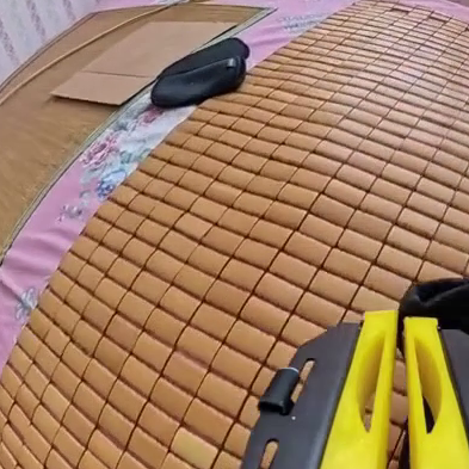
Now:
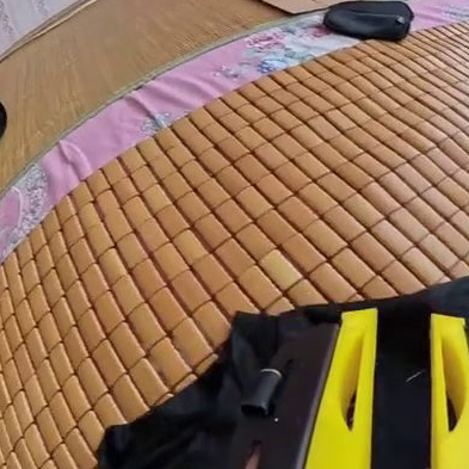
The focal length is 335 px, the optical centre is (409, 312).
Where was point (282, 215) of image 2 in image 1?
[170, 381]
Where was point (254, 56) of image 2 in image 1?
[92, 178]
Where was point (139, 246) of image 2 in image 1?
[62, 462]
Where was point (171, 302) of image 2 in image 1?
out of view
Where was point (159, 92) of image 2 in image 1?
[17, 263]
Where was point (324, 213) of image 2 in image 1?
[210, 361]
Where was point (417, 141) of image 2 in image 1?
[284, 216]
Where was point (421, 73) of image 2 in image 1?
[270, 119]
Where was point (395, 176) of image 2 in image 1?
[272, 276]
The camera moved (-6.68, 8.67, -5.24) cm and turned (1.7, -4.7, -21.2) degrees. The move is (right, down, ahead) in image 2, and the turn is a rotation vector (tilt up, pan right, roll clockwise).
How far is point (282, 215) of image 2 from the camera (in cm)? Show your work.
In image 1: (170, 381)
Lens distortion: too large to triangulate
Estimated depth ≈ 30.8 cm
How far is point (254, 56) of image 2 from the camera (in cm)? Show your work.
In image 1: (92, 178)
Lens distortion: too large to triangulate
Estimated depth ≈ 39.0 cm
